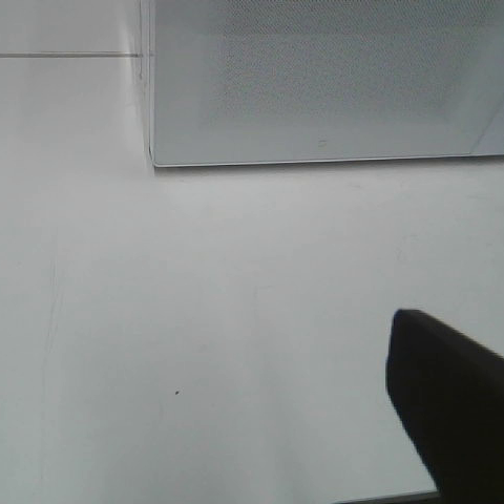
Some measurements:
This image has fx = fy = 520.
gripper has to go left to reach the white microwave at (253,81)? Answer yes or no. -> no
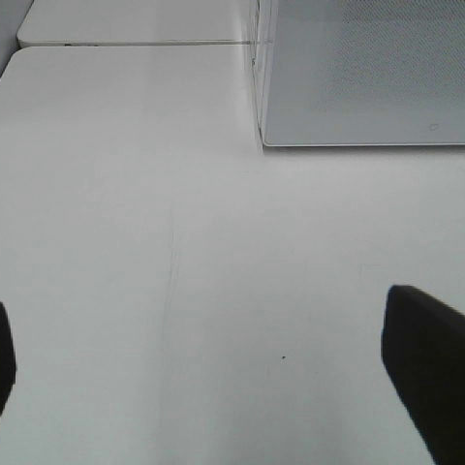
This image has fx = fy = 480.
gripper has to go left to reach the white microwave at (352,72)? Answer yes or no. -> no
